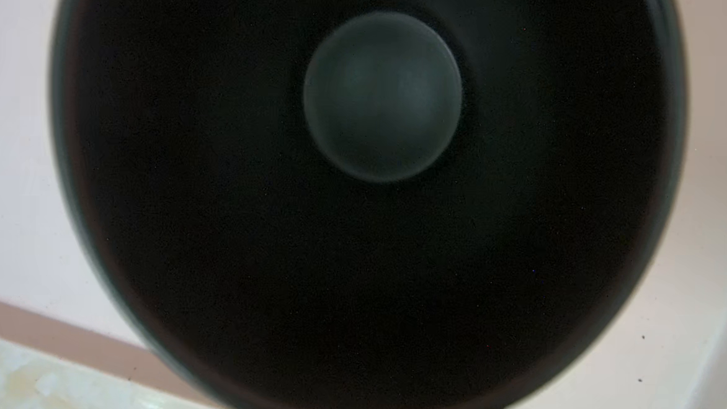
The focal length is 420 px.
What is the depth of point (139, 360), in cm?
17.3
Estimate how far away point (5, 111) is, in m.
0.160
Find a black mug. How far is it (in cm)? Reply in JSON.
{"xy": [371, 94], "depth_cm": 14.0}
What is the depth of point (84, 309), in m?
0.173
